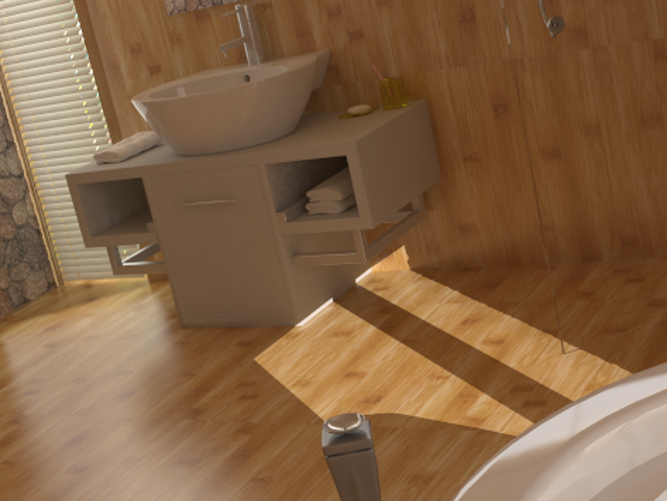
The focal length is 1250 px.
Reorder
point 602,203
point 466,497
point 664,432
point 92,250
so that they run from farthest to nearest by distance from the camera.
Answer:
1. point 92,250
2. point 602,203
3. point 664,432
4. point 466,497

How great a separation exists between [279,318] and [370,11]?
3.33ft

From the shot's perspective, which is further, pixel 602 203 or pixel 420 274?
pixel 420 274

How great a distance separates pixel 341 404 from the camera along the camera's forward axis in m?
3.27

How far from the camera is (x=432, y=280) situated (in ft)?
13.5

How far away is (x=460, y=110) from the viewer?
3.99m

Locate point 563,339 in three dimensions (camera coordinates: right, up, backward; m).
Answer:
(0.58, -0.23, -3.21)

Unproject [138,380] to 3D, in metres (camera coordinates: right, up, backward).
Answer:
(-0.59, -0.40, -3.78)

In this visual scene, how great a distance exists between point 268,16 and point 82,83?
0.91 m

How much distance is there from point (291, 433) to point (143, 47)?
1886mm

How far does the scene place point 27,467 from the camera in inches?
130

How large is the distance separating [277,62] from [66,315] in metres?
1.30

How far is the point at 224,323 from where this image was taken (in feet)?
13.4

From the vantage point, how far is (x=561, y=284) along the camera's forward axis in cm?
318

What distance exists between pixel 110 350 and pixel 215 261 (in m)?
0.48

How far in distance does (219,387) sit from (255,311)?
1.58 ft

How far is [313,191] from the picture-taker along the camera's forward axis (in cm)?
384

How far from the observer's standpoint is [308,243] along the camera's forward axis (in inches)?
157

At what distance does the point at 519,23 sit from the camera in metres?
3.01

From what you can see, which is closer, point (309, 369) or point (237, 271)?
point (309, 369)

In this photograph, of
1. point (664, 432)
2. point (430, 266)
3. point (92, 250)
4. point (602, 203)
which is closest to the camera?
point (664, 432)

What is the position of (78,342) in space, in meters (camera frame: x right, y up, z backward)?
(-0.89, -0.32, -4.29)

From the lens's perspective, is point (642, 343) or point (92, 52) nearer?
point (642, 343)
